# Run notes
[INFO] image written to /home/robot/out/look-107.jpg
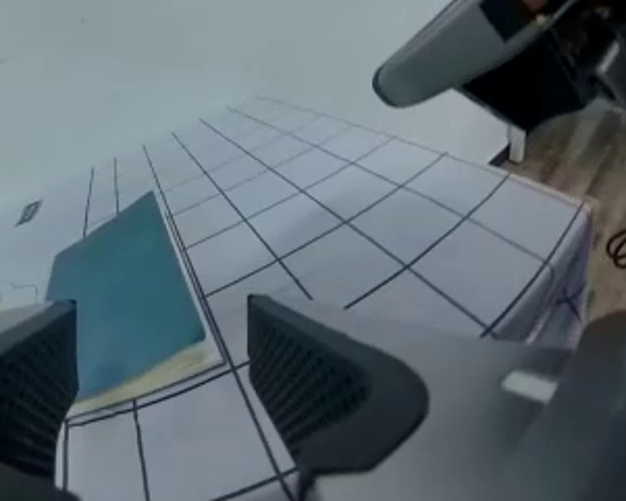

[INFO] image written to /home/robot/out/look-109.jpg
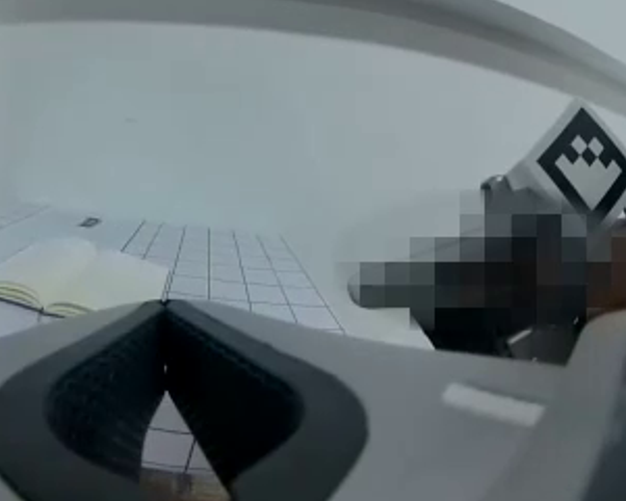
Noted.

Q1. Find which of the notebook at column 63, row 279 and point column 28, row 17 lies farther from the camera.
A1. point column 28, row 17

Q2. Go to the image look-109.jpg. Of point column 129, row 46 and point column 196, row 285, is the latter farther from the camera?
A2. no

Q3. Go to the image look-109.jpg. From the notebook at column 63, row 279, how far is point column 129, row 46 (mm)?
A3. 648 millimeters

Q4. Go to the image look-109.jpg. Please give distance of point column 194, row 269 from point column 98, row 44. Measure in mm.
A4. 665 millimeters

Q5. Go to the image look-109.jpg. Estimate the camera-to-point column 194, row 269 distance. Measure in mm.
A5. 579 millimeters

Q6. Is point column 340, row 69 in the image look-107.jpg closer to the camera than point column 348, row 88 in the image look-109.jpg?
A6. yes

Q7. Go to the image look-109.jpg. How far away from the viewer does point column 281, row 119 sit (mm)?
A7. 816 millimeters

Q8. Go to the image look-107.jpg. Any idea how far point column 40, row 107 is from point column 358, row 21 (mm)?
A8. 770 millimeters

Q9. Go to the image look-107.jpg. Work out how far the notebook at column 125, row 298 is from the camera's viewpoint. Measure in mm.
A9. 204 millimeters

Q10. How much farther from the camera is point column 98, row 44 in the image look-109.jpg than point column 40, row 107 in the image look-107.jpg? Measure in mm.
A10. 193 millimeters

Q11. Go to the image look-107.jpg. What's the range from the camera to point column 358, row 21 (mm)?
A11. 688 millimeters

